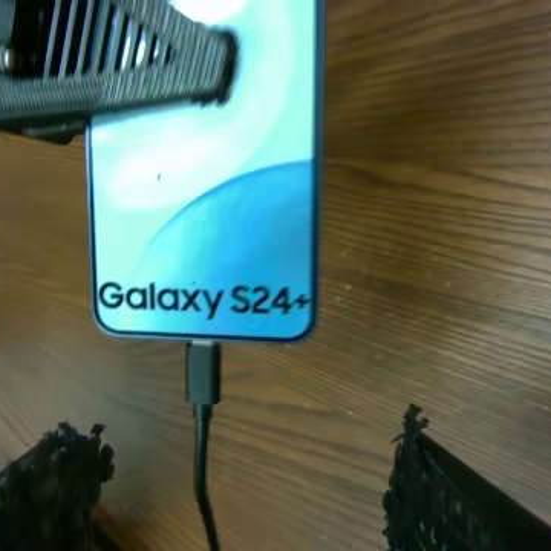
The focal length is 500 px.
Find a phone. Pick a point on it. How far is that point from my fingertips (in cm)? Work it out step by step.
Where the fingertips would meet: at (248, 456), depth ≈ 9.5 cm
Phone: at (204, 173), depth ≈ 15.2 cm
Ahead = object depth − fingertip depth = 15.2 − 9.5 = 5.7 cm
Right of the fingertips ≈ -1.4 cm
Down from the fingertips ≈ -6.5 cm
Total distance = √(ahead² + right² + down²) = √(5.7² + (-1.4)² + (-6.5)²) = 8.8 cm
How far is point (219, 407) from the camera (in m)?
0.389
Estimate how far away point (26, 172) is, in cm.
64.8
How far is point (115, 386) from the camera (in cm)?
48.0
